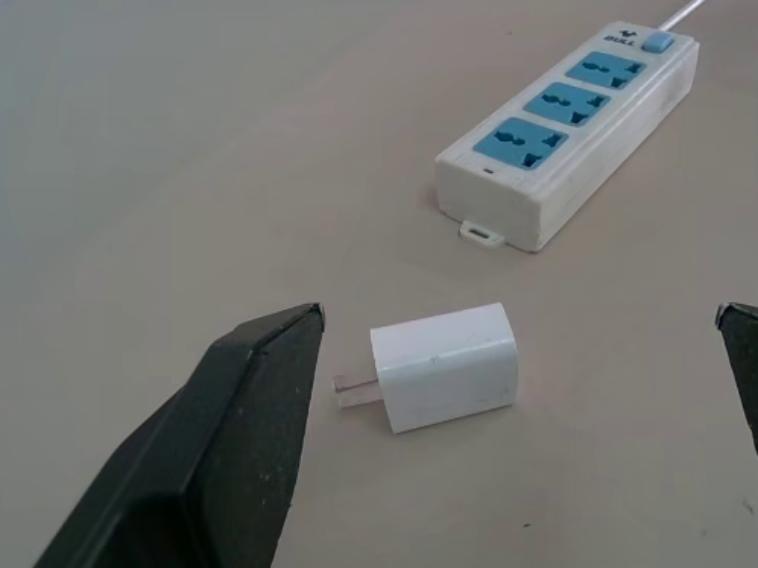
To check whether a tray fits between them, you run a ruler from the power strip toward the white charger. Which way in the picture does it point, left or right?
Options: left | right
left
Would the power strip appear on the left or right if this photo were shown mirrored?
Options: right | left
left
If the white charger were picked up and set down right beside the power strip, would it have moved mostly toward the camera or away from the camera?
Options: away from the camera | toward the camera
away from the camera
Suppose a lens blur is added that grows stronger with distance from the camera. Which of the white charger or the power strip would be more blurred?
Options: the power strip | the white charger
the power strip
